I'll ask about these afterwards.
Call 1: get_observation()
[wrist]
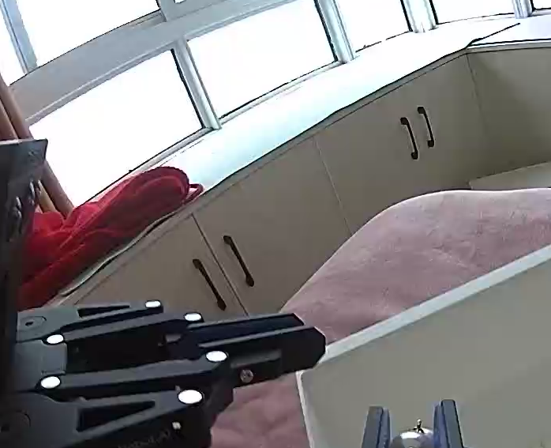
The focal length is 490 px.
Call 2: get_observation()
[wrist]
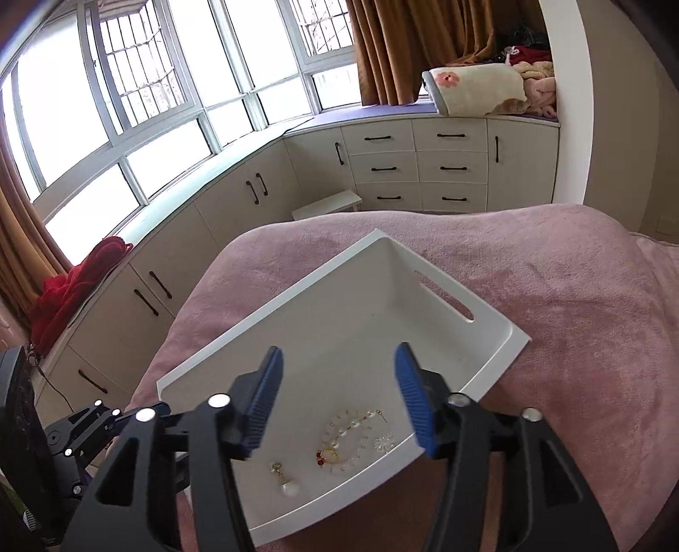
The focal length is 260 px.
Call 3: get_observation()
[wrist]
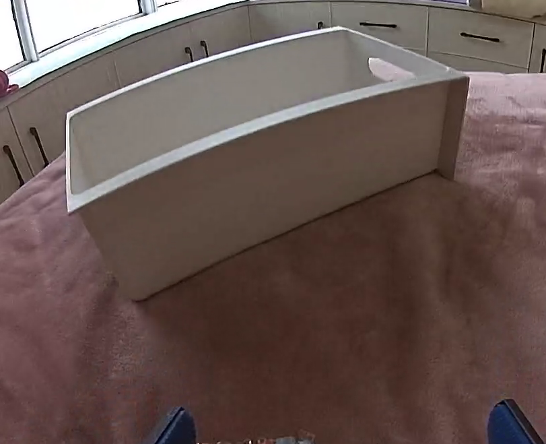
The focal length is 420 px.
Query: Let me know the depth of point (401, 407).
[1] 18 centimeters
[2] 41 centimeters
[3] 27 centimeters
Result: [1] 18 centimeters
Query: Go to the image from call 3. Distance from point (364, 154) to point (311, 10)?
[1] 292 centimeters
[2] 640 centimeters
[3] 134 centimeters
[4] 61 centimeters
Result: [3] 134 centimeters
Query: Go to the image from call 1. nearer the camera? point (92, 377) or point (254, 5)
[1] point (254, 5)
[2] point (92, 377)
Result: [2] point (92, 377)
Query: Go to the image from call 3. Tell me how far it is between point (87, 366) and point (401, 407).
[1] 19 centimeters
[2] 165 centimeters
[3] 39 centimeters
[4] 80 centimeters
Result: [1] 19 centimeters
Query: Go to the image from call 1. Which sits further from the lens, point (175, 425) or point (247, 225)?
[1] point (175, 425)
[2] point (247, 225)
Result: [2] point (247, 225)
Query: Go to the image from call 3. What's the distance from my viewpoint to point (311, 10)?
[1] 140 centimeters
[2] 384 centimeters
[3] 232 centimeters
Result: [1] 140 centimeters
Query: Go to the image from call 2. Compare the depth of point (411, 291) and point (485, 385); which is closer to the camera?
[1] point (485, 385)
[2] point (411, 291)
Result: [1] point (485, 385)
